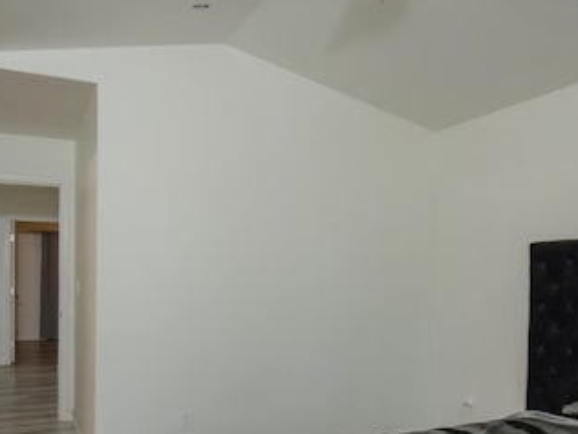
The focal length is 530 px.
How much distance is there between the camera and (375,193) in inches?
160

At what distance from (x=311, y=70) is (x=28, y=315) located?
7.59 meters

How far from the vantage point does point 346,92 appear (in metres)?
3.97

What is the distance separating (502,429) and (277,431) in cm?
162

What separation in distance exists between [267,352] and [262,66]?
1.96 metres

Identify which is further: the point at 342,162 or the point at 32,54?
the point at 342,162

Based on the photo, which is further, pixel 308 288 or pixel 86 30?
pixel 308 288

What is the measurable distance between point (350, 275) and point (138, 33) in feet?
7.01

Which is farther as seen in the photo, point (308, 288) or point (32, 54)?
point (308, 288)

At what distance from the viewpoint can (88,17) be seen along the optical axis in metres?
2.81

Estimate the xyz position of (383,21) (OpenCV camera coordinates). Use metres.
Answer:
(0.49, -1.03, 3.01)

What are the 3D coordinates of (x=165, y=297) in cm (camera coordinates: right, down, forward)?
(-80, 52, 331)

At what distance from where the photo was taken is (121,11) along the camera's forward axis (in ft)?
9.28

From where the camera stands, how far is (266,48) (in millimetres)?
3559

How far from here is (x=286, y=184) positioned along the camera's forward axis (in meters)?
3.76

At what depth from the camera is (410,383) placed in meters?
4.06

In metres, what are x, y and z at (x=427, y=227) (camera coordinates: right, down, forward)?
(1.06, 0.10, 4.22)

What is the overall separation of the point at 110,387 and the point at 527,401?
2558 millimetres

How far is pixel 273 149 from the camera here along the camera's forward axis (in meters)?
3.74

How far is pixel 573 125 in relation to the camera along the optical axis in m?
3.25

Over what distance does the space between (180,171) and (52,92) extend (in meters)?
0.97
